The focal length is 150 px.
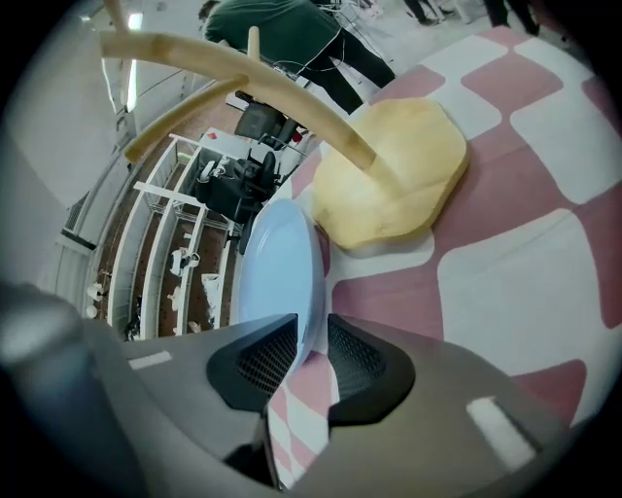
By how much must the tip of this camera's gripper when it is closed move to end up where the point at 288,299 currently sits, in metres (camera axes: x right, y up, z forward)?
(-0.025, -0.020, 0.081)

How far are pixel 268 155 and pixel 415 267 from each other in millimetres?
1931

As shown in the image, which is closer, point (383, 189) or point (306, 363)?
point (383, 189)

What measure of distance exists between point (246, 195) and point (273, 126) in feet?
3.01

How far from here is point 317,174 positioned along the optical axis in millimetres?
180

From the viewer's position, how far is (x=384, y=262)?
99 mm

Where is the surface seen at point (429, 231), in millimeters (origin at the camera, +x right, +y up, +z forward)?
(73, 8, 78)

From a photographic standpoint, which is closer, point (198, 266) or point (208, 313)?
point (208, 313)

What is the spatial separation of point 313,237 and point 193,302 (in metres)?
2.51

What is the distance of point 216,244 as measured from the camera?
7.057 ft

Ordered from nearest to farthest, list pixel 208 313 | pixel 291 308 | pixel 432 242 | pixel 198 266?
pixel 432 242 < pixel 291 308 < pixel 208 313 < pixel 198 266

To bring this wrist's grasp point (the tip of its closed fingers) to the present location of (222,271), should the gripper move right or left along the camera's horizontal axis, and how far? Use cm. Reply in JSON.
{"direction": "left", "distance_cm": 110.2}

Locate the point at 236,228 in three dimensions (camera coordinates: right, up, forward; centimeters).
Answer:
(-120.4, 25.5, 218.4)

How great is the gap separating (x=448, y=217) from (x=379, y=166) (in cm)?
6.5

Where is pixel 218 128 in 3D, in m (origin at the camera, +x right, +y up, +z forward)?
(-2.187, 2.679, 2.546)

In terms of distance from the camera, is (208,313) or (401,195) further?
(208,313)

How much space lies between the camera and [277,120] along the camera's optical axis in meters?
1.46

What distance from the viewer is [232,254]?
89.93 inches

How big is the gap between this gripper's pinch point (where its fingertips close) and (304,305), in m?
0.05

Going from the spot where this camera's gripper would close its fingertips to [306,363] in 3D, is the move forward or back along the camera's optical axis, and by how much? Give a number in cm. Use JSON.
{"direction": "forward", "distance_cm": 2.7}

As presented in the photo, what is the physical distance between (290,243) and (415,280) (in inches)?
6.44

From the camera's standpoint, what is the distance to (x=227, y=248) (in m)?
1.70

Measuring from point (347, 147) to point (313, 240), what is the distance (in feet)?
0.27

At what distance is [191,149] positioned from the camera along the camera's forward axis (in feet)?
5.74

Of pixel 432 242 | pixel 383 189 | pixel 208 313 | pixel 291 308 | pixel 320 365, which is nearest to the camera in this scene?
pixel 432 242

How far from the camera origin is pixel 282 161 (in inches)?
96.74

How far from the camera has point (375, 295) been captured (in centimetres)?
9.8
